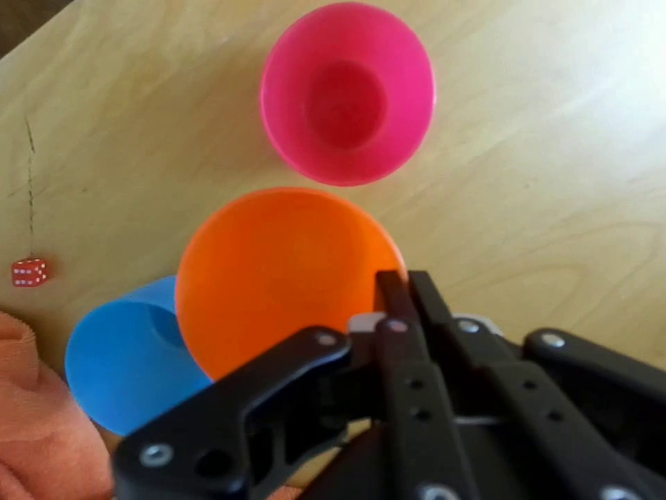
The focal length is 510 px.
For this image, determine the depth of the point at (612, 35). Use m. Digits only.
Answer: 0.293
Where along the depth axis is the point at (30, 103), counting from the camera? Use m. Digits only.
Answer: 0.304
Q: distance between the point at (151, 216) and the point at (30, 103)? Use m. Digits only.
Answer: 0.099
Estimate the distance from the camera to the point at (151, 216). Use m. Digits only.
Answer: 0.319
Estimate depth: the point at (646, 474). Use m. Digits only.
Answer: 0.081
Checking: how far is the point at (230, 304) from my camera right now? Use m. Digits only.
Answer: 0.196
Estimate, in the real 3D scene, the distance from the point at (612, 35) to the point at (200, 211). Use m. Digits only.
Answer: 0.260
